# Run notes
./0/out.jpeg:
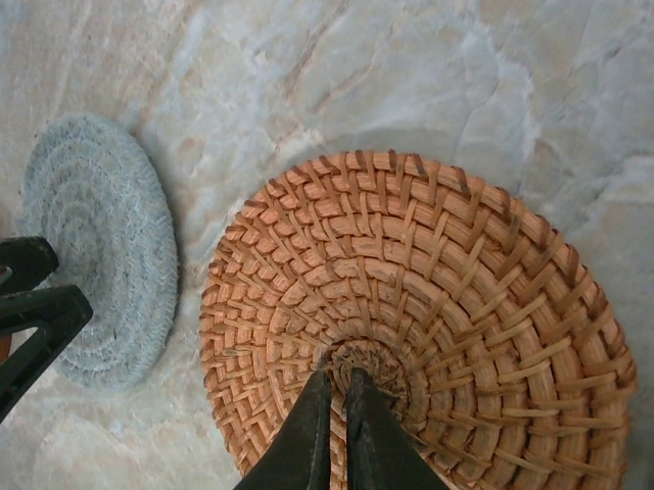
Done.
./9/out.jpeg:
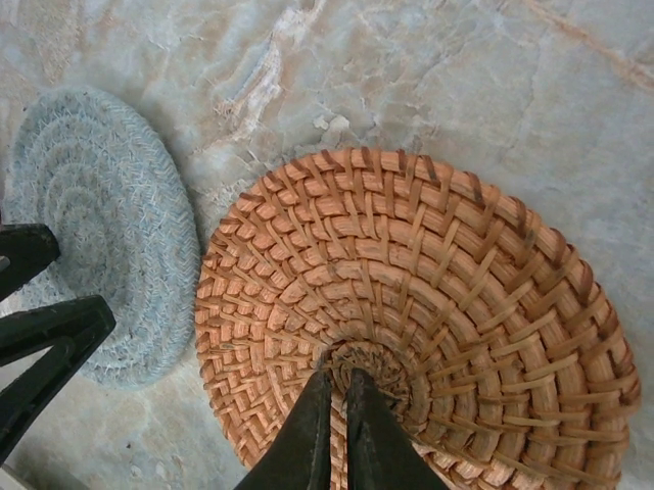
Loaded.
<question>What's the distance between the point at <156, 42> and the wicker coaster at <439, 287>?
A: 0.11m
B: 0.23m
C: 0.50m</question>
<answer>A</answer>
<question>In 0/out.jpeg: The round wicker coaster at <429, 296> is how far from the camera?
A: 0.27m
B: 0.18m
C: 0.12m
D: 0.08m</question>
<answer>D</answer>
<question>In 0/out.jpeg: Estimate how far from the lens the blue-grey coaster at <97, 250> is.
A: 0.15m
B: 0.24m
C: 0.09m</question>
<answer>A</answer>
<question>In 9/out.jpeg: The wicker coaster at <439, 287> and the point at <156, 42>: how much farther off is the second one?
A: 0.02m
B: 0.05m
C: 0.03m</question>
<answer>C</answer>
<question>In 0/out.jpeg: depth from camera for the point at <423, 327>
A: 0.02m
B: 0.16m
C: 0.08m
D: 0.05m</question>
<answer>C</answer>
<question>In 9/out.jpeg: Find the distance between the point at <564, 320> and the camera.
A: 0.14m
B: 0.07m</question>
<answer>B</answer>
